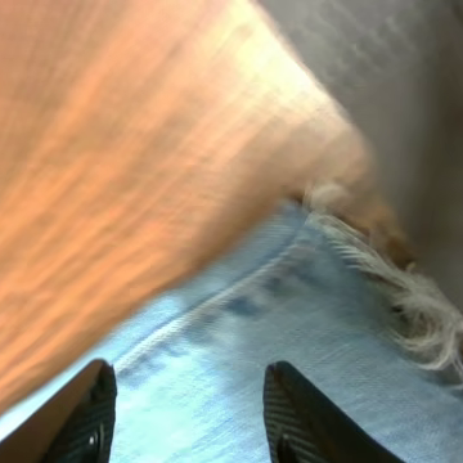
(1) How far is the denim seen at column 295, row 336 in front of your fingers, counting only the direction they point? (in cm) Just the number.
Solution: 2.4
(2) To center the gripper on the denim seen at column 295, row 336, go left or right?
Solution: right
